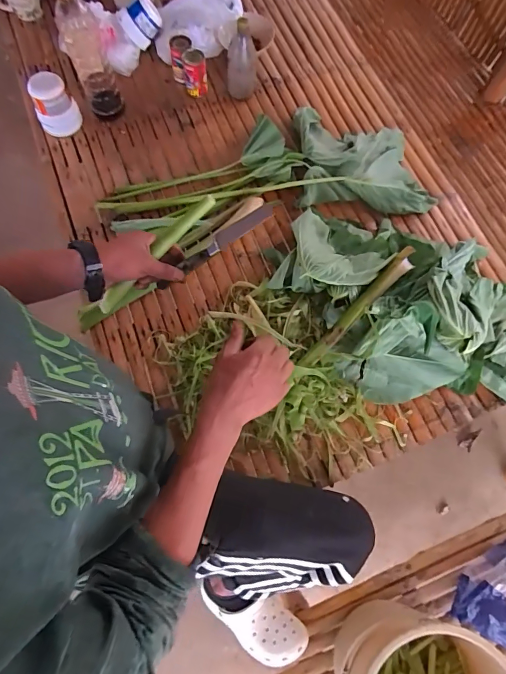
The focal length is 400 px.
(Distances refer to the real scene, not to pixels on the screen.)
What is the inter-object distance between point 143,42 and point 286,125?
1.359 feet

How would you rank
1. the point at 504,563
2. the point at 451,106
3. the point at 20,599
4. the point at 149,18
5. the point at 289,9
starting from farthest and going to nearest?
the point at 451,106 → the point at 289,9 → the point at 149,18 → the point at 504,563 → the point at 20,599

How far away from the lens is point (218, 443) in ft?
1.515

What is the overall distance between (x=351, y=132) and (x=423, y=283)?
478 millimetres

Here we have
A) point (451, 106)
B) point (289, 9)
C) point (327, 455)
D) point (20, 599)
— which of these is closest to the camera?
point (20, 599)

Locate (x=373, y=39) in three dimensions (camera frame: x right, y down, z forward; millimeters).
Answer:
(504, -1251, 1662)

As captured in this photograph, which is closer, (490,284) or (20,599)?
(20,599)

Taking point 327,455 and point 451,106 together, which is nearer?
point 327,455

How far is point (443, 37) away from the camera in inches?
62.29

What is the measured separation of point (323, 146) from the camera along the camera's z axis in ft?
3.072

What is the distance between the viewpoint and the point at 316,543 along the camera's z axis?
584 mm

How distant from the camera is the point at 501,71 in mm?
1509

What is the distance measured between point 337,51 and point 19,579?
129.2 centimetres

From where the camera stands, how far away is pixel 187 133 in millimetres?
964

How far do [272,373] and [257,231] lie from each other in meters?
0.464

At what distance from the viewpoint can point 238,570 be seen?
0.573 m

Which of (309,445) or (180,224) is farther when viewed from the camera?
(309,445)

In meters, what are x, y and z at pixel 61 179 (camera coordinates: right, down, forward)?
(-0.439, -0.360, 0.907)

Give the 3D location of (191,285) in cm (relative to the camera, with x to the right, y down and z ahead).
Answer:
(-13.2, -11.0, 84.7)

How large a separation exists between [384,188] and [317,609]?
1.017 metres

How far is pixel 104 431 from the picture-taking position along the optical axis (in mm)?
377

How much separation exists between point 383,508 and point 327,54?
147.1 cm

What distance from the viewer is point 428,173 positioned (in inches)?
37.31
